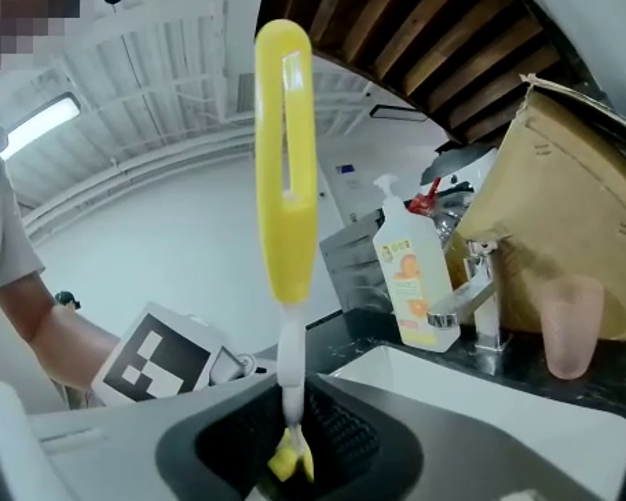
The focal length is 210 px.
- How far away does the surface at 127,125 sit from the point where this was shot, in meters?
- 1.419 meters.
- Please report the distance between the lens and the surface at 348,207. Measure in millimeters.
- 2783 millimeters.
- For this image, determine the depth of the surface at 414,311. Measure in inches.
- 12.7 inches.
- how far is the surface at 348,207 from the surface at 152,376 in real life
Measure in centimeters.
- 283.3 centimeters.
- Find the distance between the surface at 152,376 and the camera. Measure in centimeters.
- 8.9 centimeters.
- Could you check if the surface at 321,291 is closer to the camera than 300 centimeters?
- Yes.
